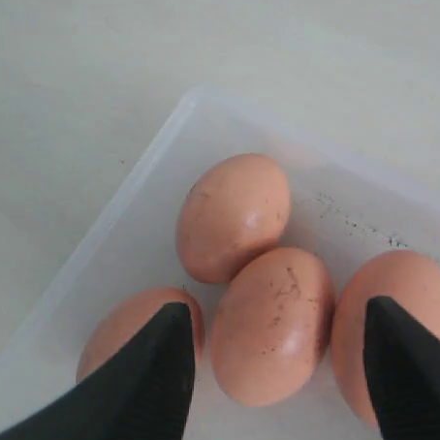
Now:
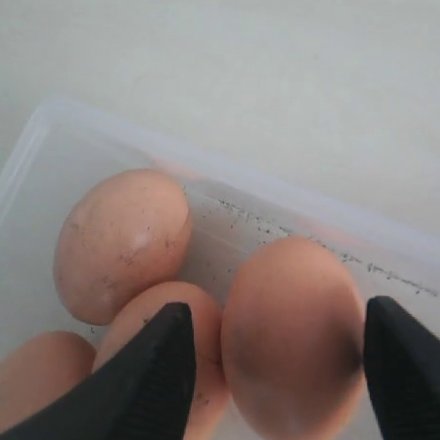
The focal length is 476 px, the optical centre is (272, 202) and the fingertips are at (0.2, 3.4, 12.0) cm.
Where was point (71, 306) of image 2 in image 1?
[190, 265]
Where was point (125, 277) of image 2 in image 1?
[240, 244]
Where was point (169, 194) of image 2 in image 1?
[281, 178]
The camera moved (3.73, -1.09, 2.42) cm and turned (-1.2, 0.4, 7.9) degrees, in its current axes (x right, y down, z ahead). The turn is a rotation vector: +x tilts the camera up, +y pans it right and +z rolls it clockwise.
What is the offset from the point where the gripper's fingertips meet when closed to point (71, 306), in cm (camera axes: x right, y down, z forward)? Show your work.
Match in image 1: (190, 265)
Lens distortion: small
Without the rotation = (190, 265) rotated by (1.2, -0.4, -7.9) degrees = (196, 266)
Shift in x = 196 - 71 = 125 px
Pixels from centre = 196 - 272 = -76 px
Depth = (focal length · move right - pixels from centre · move ahead) / shift = (476 · 3.73 - (-76) · 2.42) / 125 = (1775.48 - (-183.92)) / 125 = 1959.4 / 125 = 15.7 cm
Right of the camera = (x - centre x) · depth / focal length = (71 - 272) · 15.7 / 476 = -6.6 cm
Down from the camera = (y - centre y) · depth / focal length = (306 - 202) · 15.7 / 476 = 3.4 cm
Offset = (right, down, depth) - fingertips = (-6.6, 3.4, 15.7) - (0.2, 3.4, 12.0) = (-6.8, 0.0, 3.7) cm
Would the fingertips close on that exact spot? no
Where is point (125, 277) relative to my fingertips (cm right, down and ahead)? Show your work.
Match in image 1: (240, 244)
Lens distortion: small
Without the rotation = (240, 244) rotated by (1.2, -0.4, -7.9) degrees = (242, 238)
Shift in x = 242 - 125 = 117 px
Pixels from centre = 242 - 272 = -30 px
Depth = (focal length · move right - pixels from centre · move ahead) / shift = (476 · 3.73 - (-30) · 2.42) / 117 = (1775.48 - (-72.6)) / 117 = 1848.08 / 117 = 15.8 cm
Right of the camera = (x - centre x) · depth / focal length = (125 - 272) · 15.8 / 476 = -4.9 cm
Down from the camera = (y - centre y) · depth / focal length = (277 - 202) · 15.8 / 476 = 2.5 cm
Offset = (right, down, depth) - fingertips = (-4.9, 2.5, 15.8) - (0.2, 3.4, 12.0) = (-5.1, -0.9, 3.8) cm
Would the fingertips close on that exact spot? no
